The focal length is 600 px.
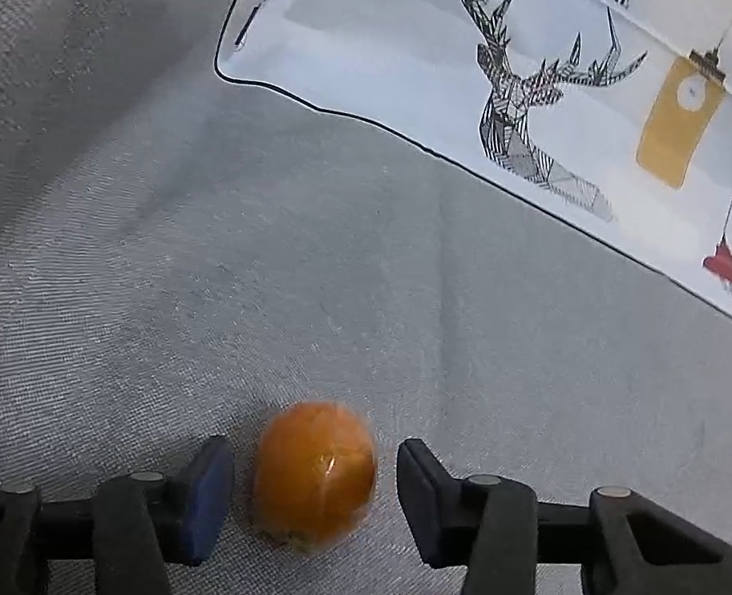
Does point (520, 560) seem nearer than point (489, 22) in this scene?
Yes

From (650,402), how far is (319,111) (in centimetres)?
24.6

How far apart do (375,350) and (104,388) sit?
0.103 metres

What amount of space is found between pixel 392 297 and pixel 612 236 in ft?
0.762

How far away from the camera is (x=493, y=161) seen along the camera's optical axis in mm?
395

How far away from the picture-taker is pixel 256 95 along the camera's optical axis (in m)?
0.317

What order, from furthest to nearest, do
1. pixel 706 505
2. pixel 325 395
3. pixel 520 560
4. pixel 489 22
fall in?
1. pixel 489 22
2. pixel 706 505
3. pixel 325 395
4. pixel 520 560

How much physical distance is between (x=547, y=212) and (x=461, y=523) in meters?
0.315

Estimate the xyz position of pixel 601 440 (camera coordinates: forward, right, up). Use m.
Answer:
(0.257, 0.110, -0.065)

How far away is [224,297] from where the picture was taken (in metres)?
0.211

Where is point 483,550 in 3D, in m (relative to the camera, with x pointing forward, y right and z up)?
(0.079, 0.017, -0.036)

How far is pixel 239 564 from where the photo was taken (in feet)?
0.493

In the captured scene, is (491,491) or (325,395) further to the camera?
(325,395)

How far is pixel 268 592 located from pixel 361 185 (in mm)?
204

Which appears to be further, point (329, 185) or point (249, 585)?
point (329, 185)

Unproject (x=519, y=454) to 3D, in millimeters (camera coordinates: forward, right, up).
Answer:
(228, 62, -62)

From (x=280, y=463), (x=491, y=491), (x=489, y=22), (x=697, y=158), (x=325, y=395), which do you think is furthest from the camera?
(x=697, y=158)

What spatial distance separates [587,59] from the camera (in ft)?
1.442

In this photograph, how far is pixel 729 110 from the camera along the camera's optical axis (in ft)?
1.488

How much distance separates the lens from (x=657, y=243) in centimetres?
44.7

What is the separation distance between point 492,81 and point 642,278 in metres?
0.185

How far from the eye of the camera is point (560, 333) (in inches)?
11.65

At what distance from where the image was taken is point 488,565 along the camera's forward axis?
0.243 feet
